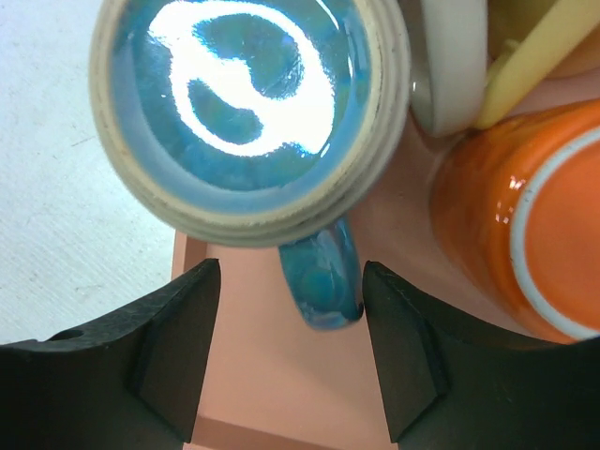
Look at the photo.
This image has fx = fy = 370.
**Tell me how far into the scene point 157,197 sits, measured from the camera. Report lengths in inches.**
roughly 3.6 in

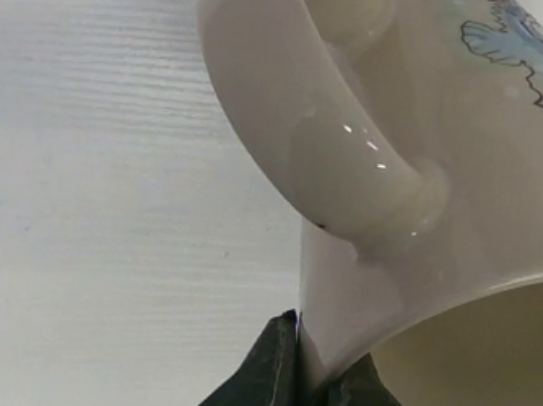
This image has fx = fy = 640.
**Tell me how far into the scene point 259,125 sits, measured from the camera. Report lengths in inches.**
roughly 3.8 in

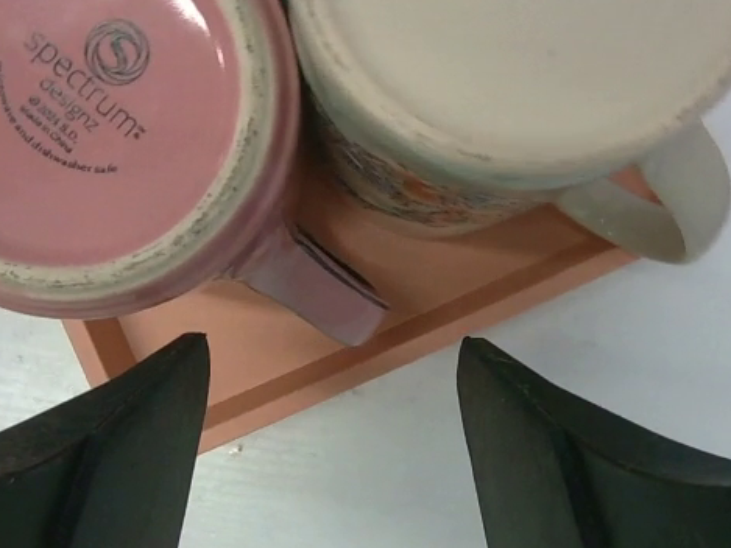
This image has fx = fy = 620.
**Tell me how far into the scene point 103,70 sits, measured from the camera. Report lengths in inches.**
roughly 4.3 in

